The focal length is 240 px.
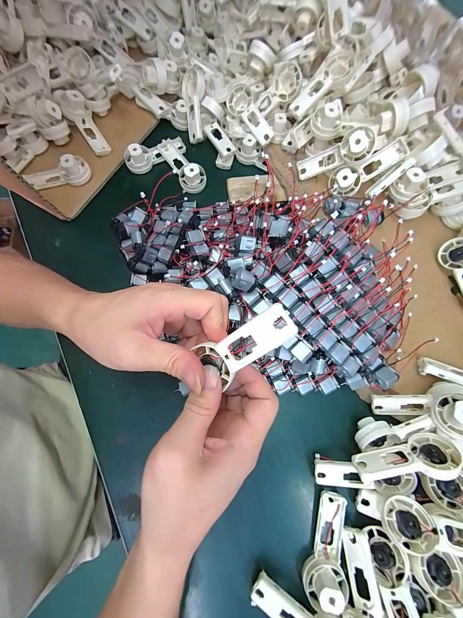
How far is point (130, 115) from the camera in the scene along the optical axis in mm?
392

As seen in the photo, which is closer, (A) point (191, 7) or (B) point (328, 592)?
(B) point (328, 592)

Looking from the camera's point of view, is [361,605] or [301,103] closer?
[361,605]

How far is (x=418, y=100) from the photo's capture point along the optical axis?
29.1 cm

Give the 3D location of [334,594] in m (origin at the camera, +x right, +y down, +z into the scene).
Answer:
(0.091, 0.253, 0.212)

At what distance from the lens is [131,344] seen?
16.6cm

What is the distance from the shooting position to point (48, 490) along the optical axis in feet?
0.92

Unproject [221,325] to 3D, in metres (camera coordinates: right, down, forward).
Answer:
(-0.008, 0.012, 0.183)

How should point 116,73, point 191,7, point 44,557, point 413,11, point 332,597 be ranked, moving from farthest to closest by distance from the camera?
point 191,7, point 413,11, point 116,73, point 44,557, point 332,597

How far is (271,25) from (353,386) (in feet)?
1.83

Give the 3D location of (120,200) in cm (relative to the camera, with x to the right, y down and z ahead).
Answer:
(-17.1, -16.7, 36.9)

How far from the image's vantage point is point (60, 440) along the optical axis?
325mm

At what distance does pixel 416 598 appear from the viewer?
0.21 meters

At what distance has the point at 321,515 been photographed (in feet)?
0.80

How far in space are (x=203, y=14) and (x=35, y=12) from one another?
25.4 cm

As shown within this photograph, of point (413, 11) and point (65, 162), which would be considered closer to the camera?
point (65, 162)

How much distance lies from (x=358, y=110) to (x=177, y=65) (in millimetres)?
278

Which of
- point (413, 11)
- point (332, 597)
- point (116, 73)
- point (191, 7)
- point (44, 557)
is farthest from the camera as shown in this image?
point (191, 7)

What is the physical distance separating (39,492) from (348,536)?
1.094ft

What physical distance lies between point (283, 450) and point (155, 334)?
0.21 m

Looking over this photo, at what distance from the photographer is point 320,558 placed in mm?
232

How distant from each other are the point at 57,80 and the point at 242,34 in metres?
0.30

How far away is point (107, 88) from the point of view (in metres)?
0.37
